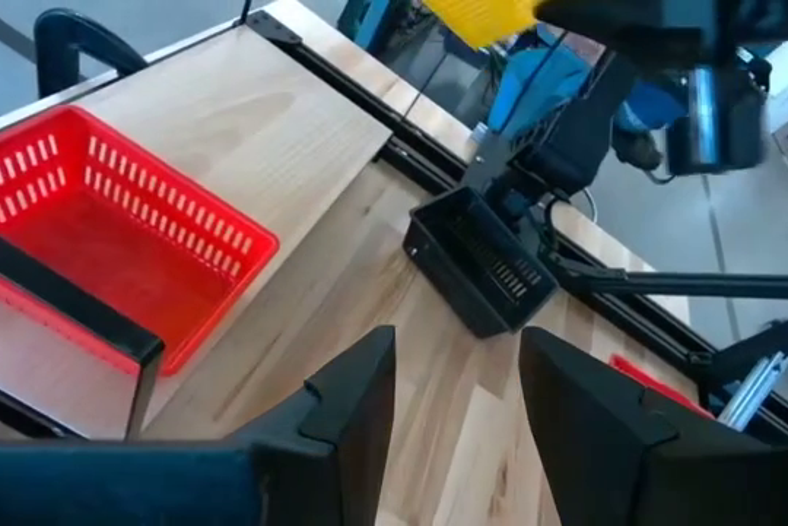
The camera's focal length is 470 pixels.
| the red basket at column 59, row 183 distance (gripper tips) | 33.6 centimetres |
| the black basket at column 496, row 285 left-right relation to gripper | right |
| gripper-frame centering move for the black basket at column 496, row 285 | 7.1 centimetres right, 14.5 centimetres down |
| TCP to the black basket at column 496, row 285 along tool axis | 39.7 centimetres |
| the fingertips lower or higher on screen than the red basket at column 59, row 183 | lower |
